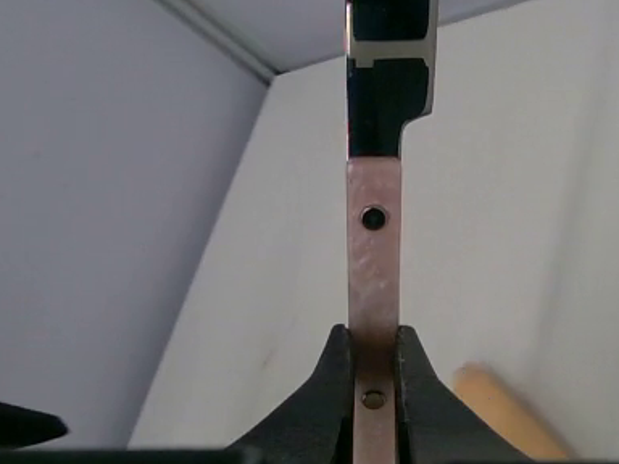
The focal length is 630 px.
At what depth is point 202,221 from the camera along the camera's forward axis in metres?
0.85

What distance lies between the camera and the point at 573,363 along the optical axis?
38.8 cm

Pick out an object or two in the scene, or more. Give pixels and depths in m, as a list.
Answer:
- case (506, 414): 0.382 m

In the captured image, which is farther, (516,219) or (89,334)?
(89,334)

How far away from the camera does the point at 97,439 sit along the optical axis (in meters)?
0.75

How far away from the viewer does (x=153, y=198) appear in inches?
31.63

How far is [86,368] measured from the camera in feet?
2.45

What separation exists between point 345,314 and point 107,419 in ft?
1.19

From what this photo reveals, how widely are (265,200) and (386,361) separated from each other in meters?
0.62

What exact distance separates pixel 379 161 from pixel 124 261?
0.69 meters

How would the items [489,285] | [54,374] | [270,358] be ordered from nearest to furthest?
[489,285]
[270,358]
[54,374]

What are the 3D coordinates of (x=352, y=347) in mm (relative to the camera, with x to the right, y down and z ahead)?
(9, 24, 133)

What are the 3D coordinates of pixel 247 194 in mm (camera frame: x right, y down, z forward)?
(-73, -45, 790)

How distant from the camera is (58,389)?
28.67 inches

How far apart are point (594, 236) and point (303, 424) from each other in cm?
38.5

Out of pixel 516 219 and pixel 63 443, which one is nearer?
pixel 516 219

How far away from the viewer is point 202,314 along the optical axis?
0.74m

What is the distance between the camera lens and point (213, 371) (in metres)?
0.68
